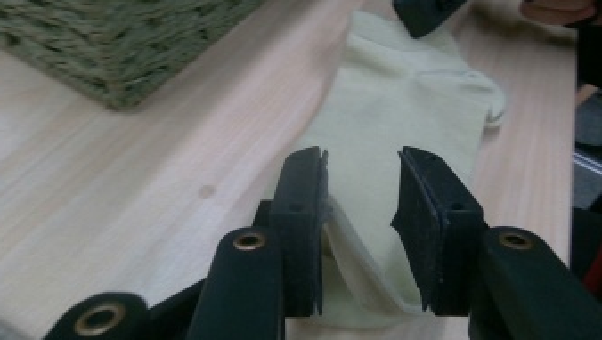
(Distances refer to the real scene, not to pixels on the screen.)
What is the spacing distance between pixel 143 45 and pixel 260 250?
124 millimetres

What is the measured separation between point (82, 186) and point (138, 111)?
0.134 ft

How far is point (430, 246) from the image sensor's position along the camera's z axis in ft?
0.26

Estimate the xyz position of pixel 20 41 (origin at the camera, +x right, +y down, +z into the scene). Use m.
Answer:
(-0.117, -0.054, 0.166)

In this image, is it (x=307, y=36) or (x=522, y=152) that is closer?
(x=522, y=152)

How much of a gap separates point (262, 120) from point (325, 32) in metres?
0.08

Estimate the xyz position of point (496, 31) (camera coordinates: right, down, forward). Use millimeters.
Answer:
(141, -100, 266)

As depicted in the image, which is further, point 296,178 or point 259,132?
point 259,132

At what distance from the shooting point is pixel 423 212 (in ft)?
0.27

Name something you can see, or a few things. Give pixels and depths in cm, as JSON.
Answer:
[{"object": "sock", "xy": [396, 111], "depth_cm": 19.5}]

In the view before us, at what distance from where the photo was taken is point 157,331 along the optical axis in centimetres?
6.5

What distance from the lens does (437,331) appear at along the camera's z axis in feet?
0.46

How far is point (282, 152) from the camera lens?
0.17 meters

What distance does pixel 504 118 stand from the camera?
21.3cm

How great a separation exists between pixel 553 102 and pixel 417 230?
0.20m

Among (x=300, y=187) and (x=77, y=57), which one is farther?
(x=77, y=57)

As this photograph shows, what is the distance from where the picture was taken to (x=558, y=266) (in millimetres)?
62

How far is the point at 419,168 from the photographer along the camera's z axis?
0.09 metres
